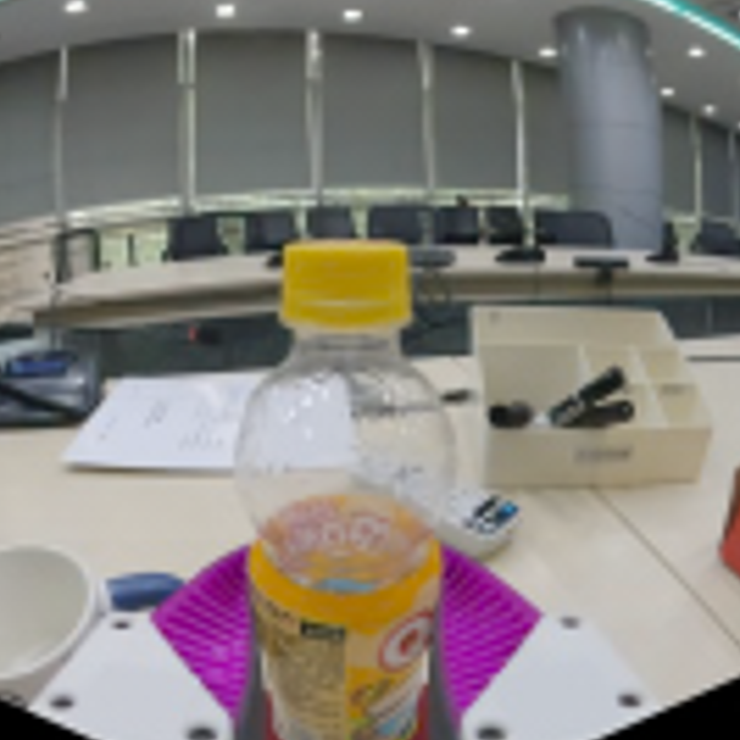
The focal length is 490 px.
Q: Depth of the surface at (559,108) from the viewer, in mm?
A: I'd say 5686 millimetres.
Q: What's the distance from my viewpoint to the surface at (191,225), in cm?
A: Depth: 426.7 centimetres.
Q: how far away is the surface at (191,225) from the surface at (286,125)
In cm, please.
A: I get 154.5 centimetres.
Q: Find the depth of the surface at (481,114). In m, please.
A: It's 5.383 metres away.
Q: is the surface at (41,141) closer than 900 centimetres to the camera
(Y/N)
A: Y.
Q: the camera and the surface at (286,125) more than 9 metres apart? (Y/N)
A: N.
